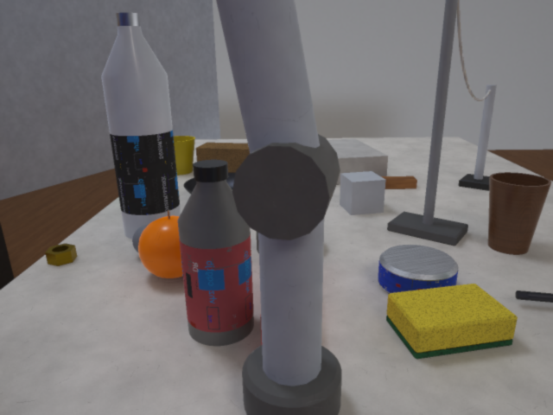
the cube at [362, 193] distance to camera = 70.4 centimeters.
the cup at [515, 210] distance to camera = 53.7 centimeters.
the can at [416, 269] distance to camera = 45.4 centimeters.
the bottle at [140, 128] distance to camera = 57.5 centimeters.
